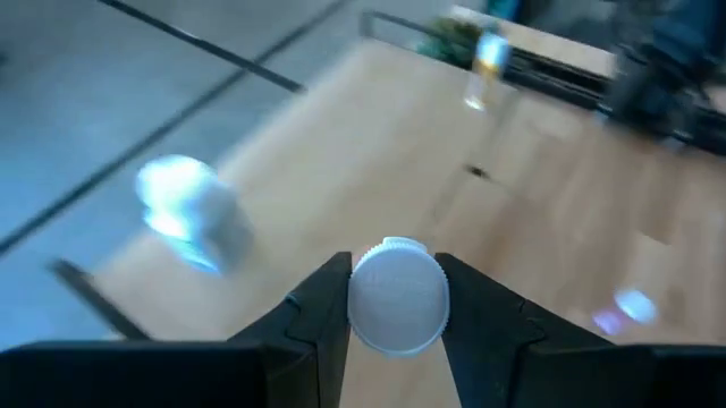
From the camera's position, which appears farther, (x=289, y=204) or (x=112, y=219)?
(x=112, y=219)

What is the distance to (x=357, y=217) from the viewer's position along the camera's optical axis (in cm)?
31.0

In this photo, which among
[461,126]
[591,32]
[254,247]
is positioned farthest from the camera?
[591,32]

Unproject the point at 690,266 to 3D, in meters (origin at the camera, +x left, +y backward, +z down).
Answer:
(-0.389, -0.435, 0.072)

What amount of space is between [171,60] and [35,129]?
76.6 centimetres

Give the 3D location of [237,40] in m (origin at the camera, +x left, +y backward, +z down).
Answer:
(0.790, -2.256, -1.032)

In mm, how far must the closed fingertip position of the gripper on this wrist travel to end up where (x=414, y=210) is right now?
206

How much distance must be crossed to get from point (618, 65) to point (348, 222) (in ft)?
1.955

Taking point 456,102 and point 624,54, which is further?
point 624,54

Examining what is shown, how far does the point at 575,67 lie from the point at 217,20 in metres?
2.419

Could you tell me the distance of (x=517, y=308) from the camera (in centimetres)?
7.1

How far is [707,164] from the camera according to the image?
0.524 metres

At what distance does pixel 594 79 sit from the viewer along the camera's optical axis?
1.998ft

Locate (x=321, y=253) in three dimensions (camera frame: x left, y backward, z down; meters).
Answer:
(0.035, -0.291, 0.037)

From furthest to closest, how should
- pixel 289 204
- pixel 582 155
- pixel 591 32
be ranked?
pixel 591 32 → pixel 582 155 → pixel 289 204

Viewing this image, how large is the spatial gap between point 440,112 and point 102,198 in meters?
1.675

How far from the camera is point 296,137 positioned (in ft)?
1.203

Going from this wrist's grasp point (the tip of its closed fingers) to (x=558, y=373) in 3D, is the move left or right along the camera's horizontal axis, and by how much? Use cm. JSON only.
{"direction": "right", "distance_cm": 1.6}

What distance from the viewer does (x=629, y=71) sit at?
0.581 meters

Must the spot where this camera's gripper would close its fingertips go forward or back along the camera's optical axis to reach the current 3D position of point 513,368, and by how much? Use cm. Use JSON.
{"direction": "back", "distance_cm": 4.8}

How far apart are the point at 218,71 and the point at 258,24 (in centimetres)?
53.2

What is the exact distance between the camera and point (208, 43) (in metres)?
2.241

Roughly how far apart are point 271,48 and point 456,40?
191.8 centimetres

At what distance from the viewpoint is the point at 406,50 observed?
456 mm

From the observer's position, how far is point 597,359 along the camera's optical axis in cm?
4.3

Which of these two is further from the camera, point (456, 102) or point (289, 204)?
point (456, 102)

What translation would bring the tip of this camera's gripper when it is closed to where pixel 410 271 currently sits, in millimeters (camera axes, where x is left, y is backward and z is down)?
(-1, 14, -2)
